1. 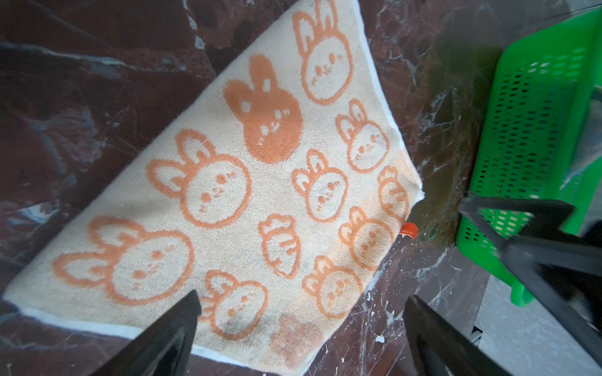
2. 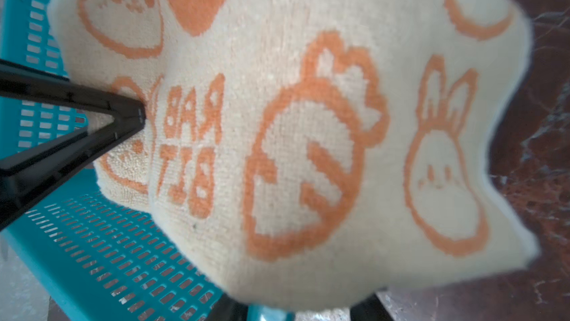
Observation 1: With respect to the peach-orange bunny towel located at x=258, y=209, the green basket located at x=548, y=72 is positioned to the right in the frame.
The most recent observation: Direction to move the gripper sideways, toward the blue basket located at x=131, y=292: left.
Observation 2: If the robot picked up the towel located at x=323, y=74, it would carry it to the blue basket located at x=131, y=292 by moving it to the left in the frame.
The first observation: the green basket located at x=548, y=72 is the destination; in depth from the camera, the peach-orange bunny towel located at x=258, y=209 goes farther
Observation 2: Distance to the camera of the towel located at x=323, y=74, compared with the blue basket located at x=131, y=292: closer.
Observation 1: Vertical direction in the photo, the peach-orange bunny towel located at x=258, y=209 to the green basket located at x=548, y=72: up.
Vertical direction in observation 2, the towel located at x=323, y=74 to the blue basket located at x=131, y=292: down.
